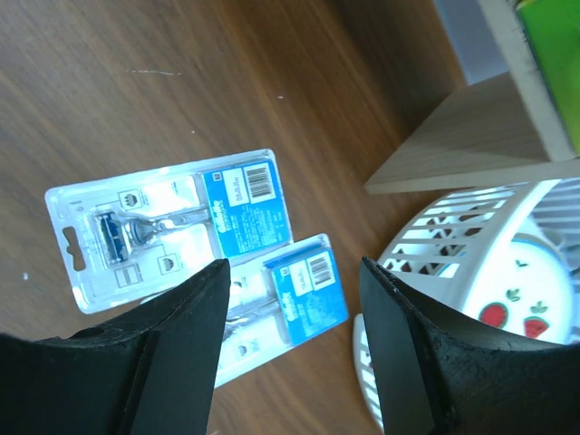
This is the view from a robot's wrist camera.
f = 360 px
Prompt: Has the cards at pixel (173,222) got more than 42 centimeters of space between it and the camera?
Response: no

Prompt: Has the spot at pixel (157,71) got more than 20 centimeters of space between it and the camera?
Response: yes

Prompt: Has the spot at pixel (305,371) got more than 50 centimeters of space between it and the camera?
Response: no

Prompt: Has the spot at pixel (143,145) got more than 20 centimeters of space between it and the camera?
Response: yes

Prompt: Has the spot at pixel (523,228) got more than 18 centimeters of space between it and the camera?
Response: yes

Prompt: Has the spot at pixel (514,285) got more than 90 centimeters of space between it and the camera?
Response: no

